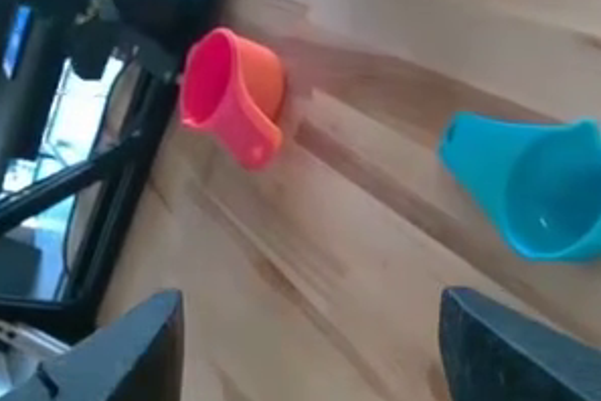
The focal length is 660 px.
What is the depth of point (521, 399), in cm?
8.0
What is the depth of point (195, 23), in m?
0.667
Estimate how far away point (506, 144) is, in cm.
32.3
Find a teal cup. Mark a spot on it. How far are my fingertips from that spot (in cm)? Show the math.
Where the fingertips would meet: at (321, 314), depth ≈ 10.9 cm
Teal cup: at (549, 189), depth ≈ 31.0 cm
Ahead = object depth − fingertip depth = 31.0 − 10.9 = 20.1 cm
Right of the fingertips ≈ 12.8 cm
Down from the fingertips ≈ -2.5 cm
Straight-line distance = √(ahead² + right² + down²) = √(20.1² + 12.8² + (-2.5)²) = 24.0 cm
